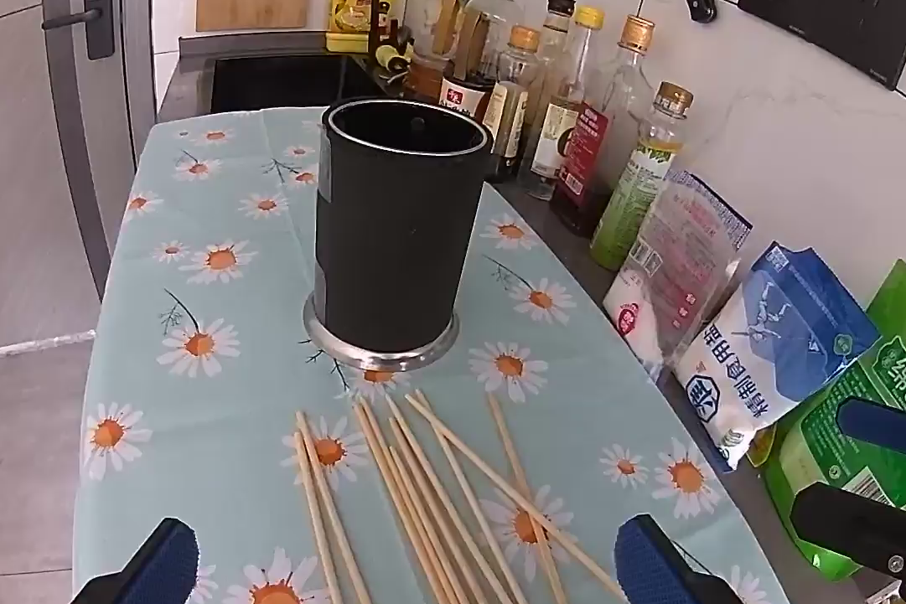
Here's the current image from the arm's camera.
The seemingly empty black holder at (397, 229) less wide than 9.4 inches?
Yes.
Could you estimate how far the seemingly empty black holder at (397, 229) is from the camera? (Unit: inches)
11.6
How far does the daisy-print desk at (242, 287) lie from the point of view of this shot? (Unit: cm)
40.9
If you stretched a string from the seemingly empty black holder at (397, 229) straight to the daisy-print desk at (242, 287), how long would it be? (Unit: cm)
17.6
